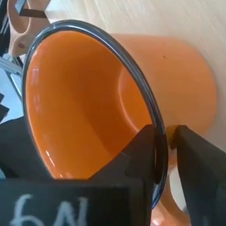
Q1. What's the along-axis gap between the gripper tips and the tan wooden cup seen at (23, 14)?
A1. 17.0 centimeters

Q2. right of the claw: the tan wooden cup seen at (23, 14)? True or false?
A2. false

